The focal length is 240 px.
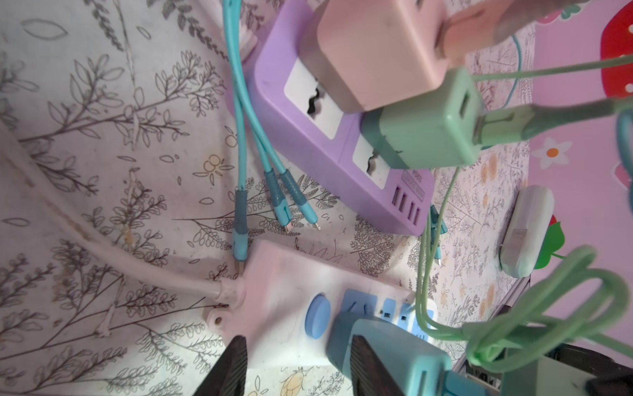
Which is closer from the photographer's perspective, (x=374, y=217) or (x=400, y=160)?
(x=400, y=160)

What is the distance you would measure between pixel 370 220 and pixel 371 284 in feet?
0.17

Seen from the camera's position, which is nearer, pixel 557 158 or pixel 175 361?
pixel 175 361

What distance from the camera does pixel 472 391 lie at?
3.84 inches

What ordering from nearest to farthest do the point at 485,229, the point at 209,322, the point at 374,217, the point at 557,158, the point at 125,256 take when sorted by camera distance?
the point at 125,256, the point at 209,322, the point at 374,217, the point at 485,229, the point at 557,158

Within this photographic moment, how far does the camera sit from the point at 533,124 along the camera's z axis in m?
0.10

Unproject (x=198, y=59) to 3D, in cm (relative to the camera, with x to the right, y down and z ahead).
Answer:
(-5.4, -5.9, 10.8)

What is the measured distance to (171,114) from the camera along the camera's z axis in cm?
10.1

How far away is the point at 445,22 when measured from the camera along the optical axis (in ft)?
0.29

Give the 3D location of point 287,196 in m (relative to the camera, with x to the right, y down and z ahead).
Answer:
(-0.018, 0.000, 0.142)

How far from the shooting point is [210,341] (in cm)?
11.3

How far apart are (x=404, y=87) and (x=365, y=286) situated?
10.4cm

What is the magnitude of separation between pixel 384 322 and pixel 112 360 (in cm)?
12.5

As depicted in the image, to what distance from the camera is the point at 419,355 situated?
0.325ft

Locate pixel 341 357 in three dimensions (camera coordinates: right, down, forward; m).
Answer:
(0.012, 0.076, 0.117)

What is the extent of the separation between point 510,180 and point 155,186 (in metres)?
0.56

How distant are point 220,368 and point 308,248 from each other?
0.09 m

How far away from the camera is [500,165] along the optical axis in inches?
16.52

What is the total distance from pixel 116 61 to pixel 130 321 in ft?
0.32

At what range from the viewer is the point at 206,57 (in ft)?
0.36

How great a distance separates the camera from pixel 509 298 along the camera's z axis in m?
0.51

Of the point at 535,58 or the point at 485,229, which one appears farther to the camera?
the point at 535,58

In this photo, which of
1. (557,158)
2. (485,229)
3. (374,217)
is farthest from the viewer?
(557,158)
